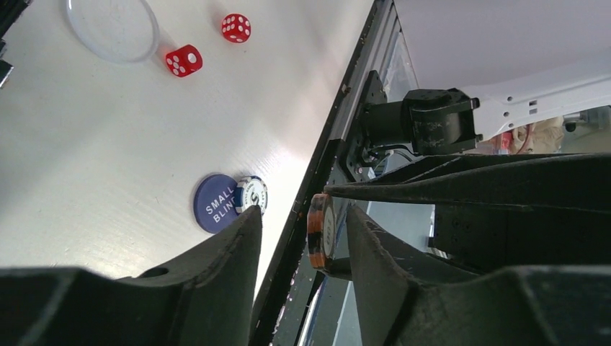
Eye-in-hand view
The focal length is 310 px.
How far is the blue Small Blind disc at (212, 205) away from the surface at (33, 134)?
12cm.
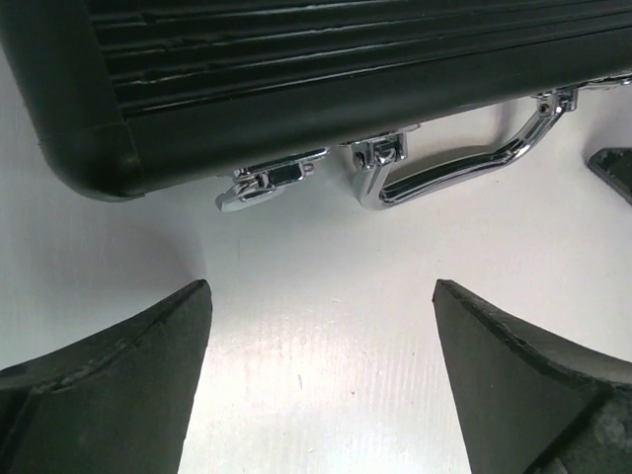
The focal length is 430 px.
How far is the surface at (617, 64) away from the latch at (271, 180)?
14cm.
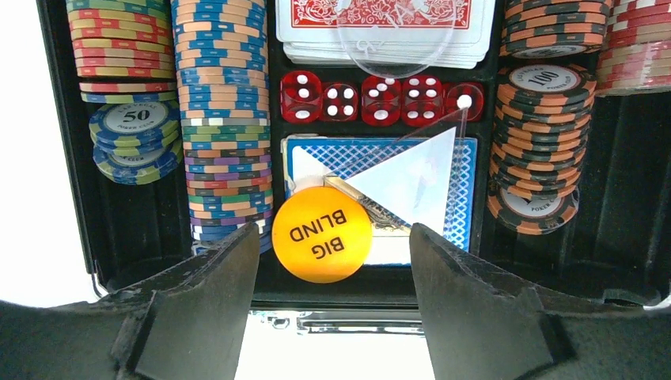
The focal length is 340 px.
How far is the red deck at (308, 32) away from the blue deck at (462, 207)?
11cm.
